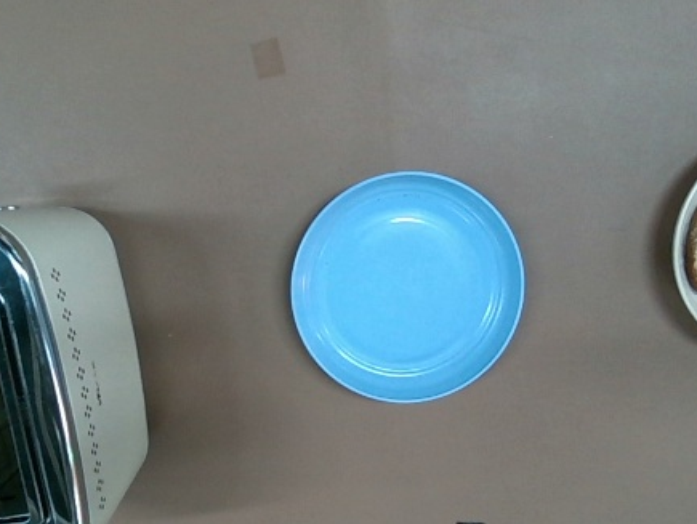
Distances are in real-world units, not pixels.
(1) Work out how far the point at column 237, row 356 is from the point at column 369, row 439. Tell me briefly.
Solution: Roughly 5.7 inches in a straight line.
(2) What's the camera depth reading for the point at column 571, row 281? Answer in a sentence.
Solution: The point at column 571, row 281 sits about 22.3 inches away.
(3) distance from camera to the point at column 237, row 356? Tell me briefly.
Solution: Somewhere near 21.6 inches.
(4) What's the z-distance of the point at column 318, row 53 from the camera? Tell me briefly.
Solution: Roughly 20.7 inches.
